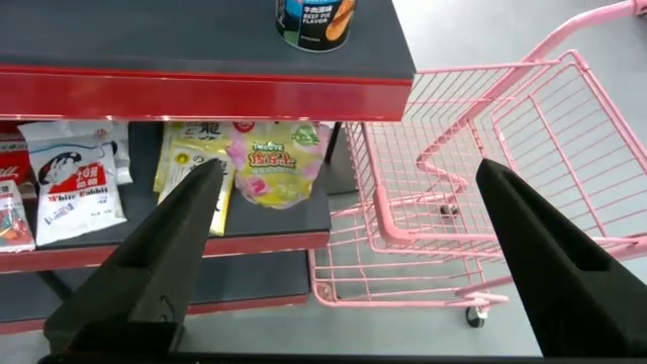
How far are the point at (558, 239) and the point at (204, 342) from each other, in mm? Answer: 1088
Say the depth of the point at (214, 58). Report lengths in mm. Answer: 264
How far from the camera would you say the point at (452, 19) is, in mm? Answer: 2045
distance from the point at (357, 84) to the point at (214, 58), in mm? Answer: 120
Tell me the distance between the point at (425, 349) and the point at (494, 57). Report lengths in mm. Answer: 1680
